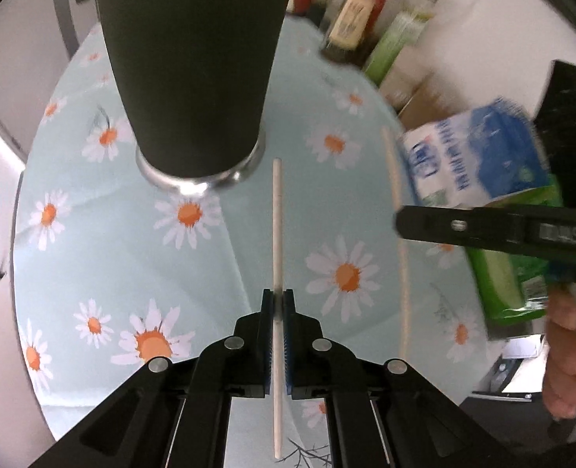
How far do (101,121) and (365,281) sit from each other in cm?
31.5

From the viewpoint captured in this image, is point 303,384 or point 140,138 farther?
point 140,138

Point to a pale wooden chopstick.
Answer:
[277,226]

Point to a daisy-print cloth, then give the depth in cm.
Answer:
(121, 249), 15.5 cm

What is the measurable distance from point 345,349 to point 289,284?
4.05 inches

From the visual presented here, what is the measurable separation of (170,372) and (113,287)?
0.407 feet

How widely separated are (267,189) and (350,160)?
9.5 cm

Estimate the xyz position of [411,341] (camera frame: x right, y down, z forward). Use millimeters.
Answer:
(112, 96, 183)

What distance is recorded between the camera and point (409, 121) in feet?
0.856

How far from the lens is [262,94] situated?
0.440 feet

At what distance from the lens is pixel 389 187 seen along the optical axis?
0.235 m

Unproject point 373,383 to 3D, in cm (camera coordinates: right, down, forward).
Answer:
(2.9, 4.9, 6.5)

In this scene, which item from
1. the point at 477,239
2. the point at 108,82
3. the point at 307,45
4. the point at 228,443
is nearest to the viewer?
the point at 477,239

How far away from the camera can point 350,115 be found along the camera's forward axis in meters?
0.262

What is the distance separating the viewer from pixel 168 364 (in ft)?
0.209

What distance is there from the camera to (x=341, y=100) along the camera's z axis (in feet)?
0.887

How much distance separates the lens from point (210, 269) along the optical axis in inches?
6.60

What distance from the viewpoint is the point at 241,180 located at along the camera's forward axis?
7.73 inches

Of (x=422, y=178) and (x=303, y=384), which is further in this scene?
(x=422, y=178)
